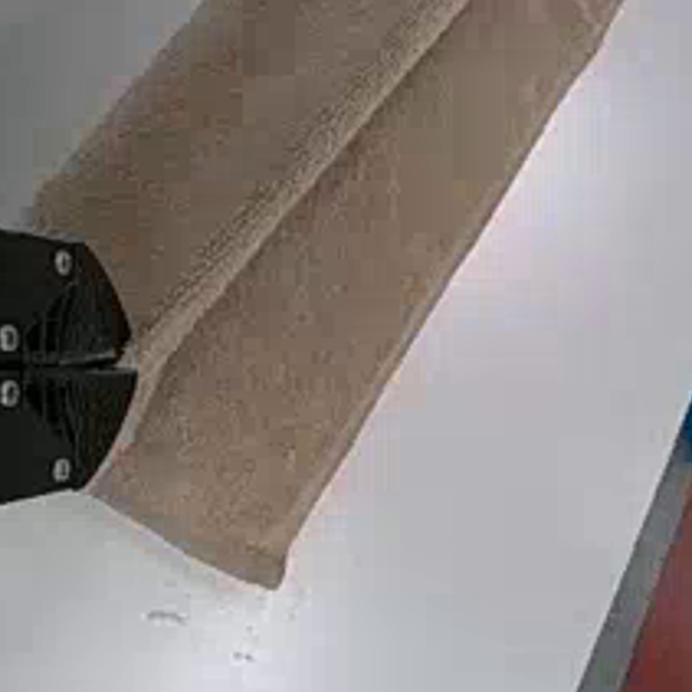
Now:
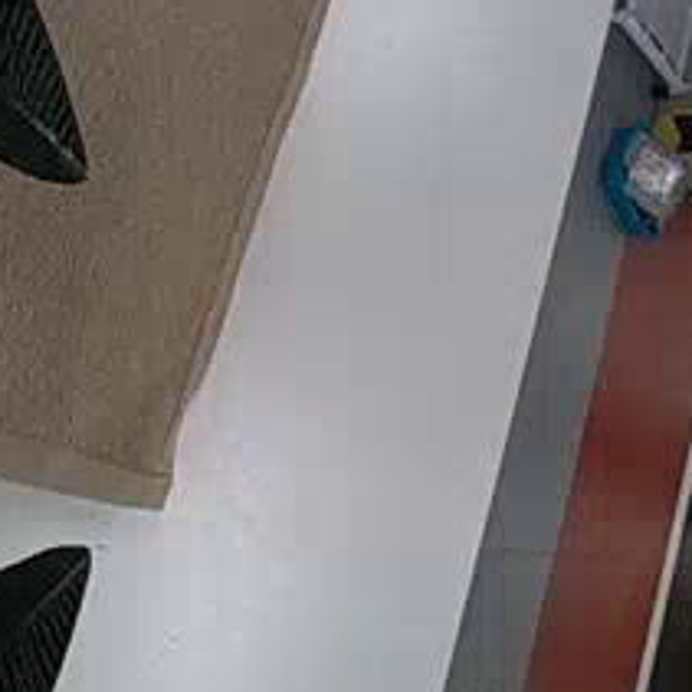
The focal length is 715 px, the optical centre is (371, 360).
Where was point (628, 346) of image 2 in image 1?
[687, 581]
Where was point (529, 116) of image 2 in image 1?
[659, 354]
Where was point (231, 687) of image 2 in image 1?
out of view
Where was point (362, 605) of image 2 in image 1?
out of view
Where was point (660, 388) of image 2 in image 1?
out of view
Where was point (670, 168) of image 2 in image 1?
out of view
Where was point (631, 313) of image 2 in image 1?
out of view
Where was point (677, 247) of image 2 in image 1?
out of view
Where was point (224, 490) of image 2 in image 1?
[355, 632]
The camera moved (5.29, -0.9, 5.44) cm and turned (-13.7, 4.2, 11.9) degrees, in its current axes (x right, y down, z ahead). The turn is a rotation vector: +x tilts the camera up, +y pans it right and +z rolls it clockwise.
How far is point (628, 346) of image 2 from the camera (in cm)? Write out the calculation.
Match in image 1: (687, 581)
Lens distortion: small
Without the rotation = (687, 581) rotated by (13.7, -4.2, -11.9) degrees = (636, 341)
Disparity in x = 636 - 628 = 8 px, too small to triangulate
Estimated depth ≈ 235.8 cm
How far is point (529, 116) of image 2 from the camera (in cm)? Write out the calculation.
Match in image 1: (659, 354)
Lens distortion: small
Without the rotation = (659, 354) rotated by (13.7, -4.2, -11.9) degrees = (585, 127)
Disparity in x = 585 - 529 = 56 px
Pixels from centre = 585 - 371 = 214 px
Depth = (focal length * move right - pixels from centre * move ahead) / disparity = (715 * 5.29 - 214 * 5.44) / 56 = (3782.35 - 1164.16) / 56 = 2618.19 / 56 = 46.8 cm
